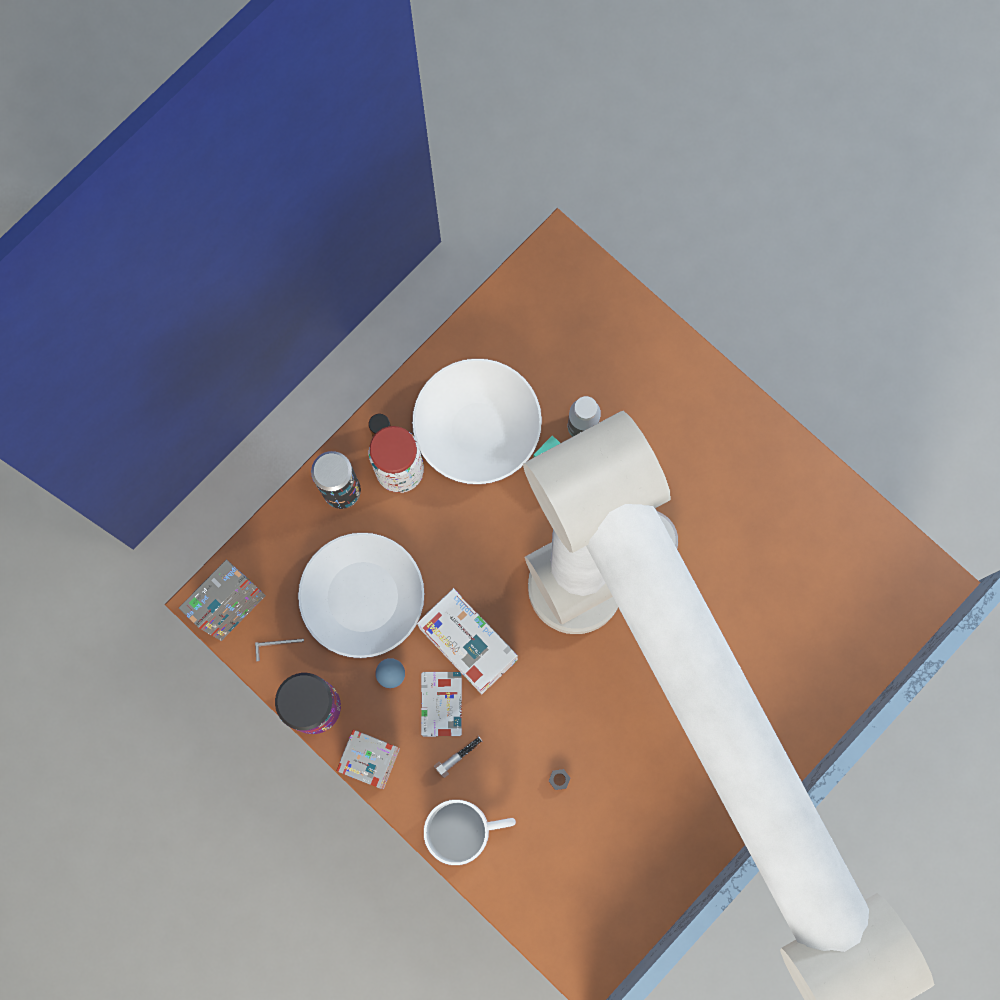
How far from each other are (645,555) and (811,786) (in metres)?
0.67

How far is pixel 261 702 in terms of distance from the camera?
9.289 ft

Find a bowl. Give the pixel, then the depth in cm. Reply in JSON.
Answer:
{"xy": [477, 421], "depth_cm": 221.4}

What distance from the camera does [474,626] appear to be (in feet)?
6.85

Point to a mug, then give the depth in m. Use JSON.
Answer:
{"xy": [458, 831], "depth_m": 2.107}

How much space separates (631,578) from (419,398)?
2.507ft

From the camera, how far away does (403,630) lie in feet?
7.03

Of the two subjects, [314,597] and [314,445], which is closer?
[314,597]

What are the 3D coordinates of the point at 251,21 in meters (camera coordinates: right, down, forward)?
(-0.283, -0.545, 1.809)

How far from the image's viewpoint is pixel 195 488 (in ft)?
9.54

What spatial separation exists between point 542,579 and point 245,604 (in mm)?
420

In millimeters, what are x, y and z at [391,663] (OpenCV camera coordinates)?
(-145, 218, 2119)

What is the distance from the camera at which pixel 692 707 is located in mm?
1482

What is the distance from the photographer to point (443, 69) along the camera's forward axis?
306.1cm

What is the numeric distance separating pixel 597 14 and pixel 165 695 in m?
1.53

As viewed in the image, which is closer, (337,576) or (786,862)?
(786,862)

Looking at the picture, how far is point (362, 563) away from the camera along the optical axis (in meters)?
2.18

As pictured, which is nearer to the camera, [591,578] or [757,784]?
[757,784]

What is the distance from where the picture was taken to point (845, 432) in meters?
2.92
